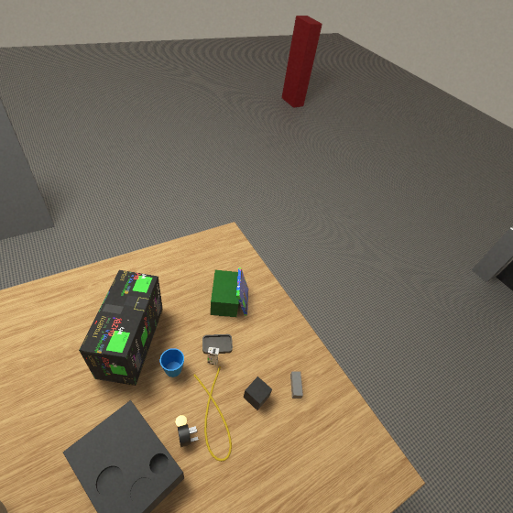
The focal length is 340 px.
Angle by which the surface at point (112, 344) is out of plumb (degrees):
90
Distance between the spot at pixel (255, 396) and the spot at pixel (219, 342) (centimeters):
18.3
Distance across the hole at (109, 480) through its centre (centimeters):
4.7
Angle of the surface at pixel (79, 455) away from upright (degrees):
90
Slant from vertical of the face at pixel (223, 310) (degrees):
0
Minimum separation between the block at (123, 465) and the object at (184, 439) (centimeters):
2.7
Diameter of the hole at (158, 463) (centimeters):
3.5
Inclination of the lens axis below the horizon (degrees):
48
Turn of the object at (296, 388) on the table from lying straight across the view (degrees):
90
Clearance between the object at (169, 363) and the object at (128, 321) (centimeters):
4.7
